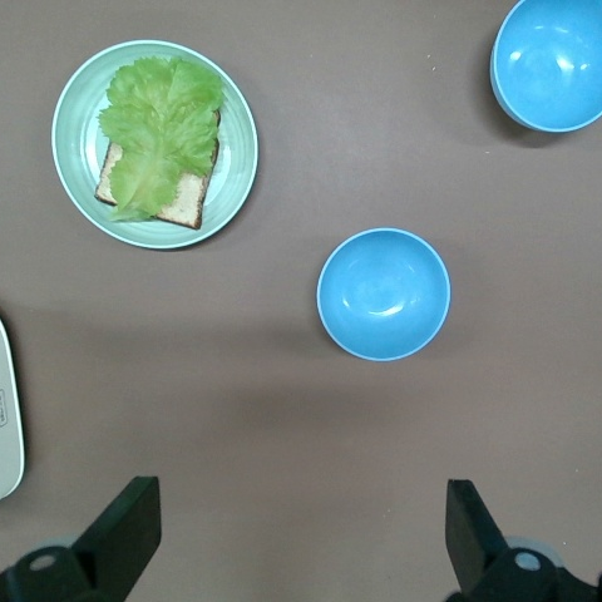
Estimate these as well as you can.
**Question:** You're looking through the wrist camera. How would you move to aim straight at the brighter blue bowl located at [384, 282]? (in cm) Format: JSON Count left and up as positive.
**Answer:** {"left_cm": -6.2, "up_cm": 5.6}

**Question:** how far do the fingers have to go forward to get to the brighter blue bowl located at [384, 282]
(in cm) Format: JSON
**Answer:** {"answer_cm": 36.8}

